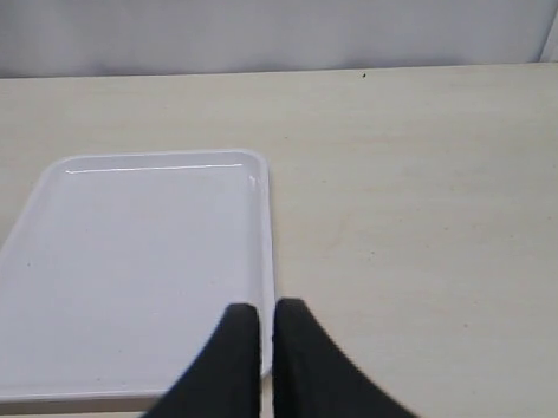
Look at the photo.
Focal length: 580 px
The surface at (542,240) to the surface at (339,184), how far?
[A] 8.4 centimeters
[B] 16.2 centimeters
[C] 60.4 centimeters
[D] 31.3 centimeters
B
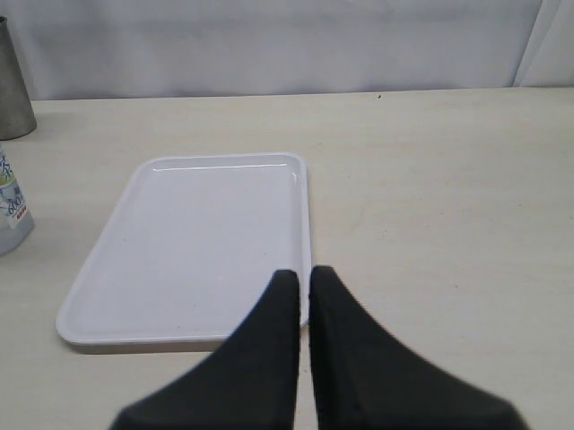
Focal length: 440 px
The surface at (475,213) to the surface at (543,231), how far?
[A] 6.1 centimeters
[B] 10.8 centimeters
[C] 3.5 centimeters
A
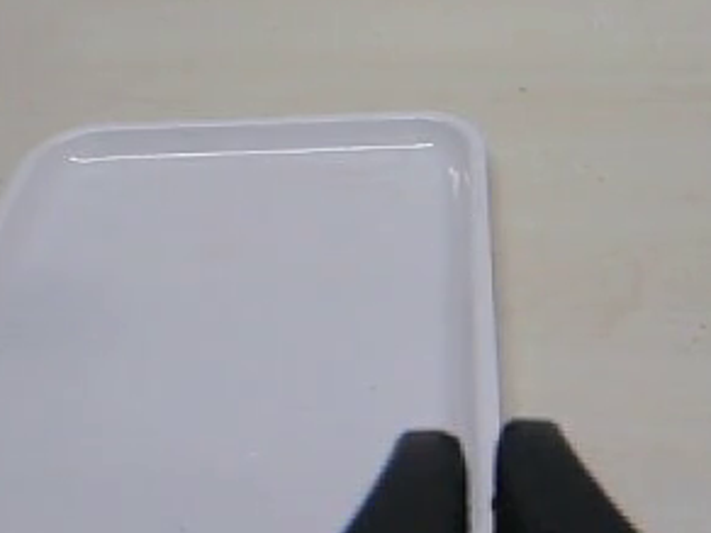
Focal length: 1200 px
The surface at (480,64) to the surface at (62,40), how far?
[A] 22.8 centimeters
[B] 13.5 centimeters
A
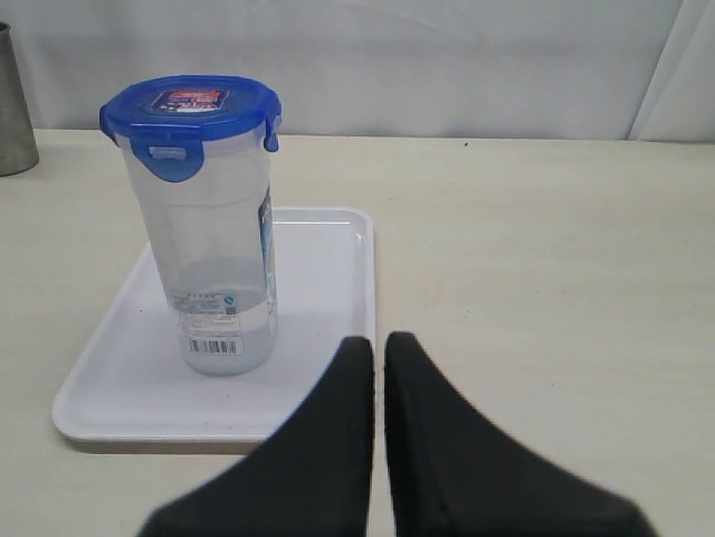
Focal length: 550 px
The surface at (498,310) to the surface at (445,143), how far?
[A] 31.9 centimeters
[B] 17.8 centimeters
A
